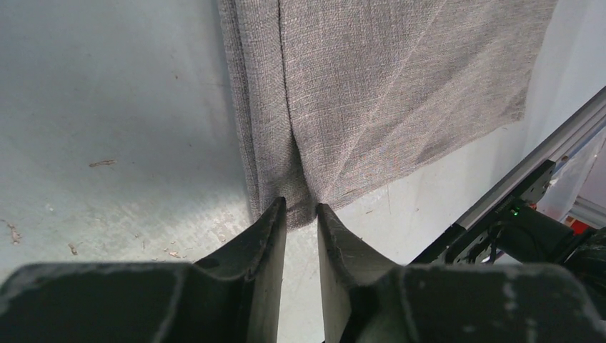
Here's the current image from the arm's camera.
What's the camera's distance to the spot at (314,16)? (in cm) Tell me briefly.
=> 12.0 centimeters.
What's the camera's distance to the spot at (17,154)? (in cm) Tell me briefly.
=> 9.2 centimeters.
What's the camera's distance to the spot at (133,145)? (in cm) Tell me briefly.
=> 10.9 centimeters.
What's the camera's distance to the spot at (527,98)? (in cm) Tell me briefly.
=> 27.7 centimeters.
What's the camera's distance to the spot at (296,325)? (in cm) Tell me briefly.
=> 23.1 centimeters.
